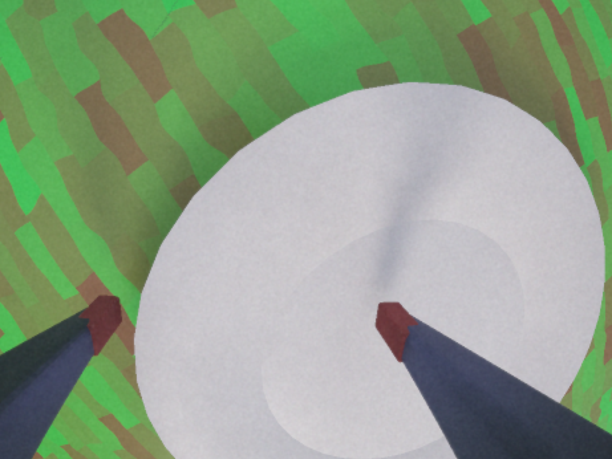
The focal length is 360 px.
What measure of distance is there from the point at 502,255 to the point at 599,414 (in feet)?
0.604

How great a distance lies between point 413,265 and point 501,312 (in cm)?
4.6

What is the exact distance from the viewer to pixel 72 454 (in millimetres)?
122

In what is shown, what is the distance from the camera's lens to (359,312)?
0.113m

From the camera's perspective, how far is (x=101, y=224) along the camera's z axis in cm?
9.9

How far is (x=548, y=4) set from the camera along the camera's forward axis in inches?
3.92

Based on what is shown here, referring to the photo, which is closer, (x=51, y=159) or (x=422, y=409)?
(x=51, y=159)

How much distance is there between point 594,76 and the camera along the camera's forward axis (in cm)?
10.9

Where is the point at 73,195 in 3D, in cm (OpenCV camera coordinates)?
(-7.2, -1.1, 9.6)

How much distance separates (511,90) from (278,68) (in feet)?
0.266

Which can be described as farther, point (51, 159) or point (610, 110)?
point (610, 110)

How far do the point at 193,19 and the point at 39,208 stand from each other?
7.9 cm

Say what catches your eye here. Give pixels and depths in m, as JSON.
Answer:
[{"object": "plate", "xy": [352, 239], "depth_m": 0.106}]

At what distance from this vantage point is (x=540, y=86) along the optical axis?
0.107 metres

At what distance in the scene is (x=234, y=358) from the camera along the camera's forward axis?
0.107 metres

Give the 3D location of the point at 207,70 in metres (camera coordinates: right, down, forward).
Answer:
(-0.027, -0.046, 0.093)

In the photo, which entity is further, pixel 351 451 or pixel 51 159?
pixel 351 451

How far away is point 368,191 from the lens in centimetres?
9.8
